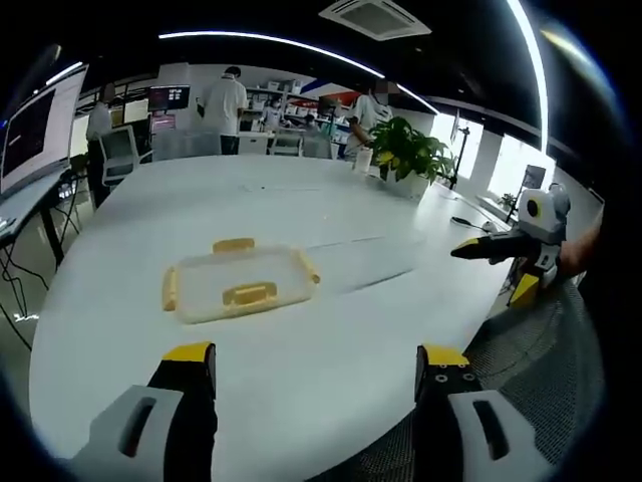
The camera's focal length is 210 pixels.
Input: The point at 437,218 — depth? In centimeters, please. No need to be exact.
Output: 69 centimeters
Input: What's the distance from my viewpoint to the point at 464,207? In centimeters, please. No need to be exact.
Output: 109 centimeters
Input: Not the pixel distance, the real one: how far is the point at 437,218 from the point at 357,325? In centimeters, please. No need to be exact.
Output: 63 centimeters
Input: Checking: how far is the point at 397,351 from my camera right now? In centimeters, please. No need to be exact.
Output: 21 centimeters
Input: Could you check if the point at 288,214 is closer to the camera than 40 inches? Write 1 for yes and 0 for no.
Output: 1
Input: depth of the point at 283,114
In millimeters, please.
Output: 4601 millimeters
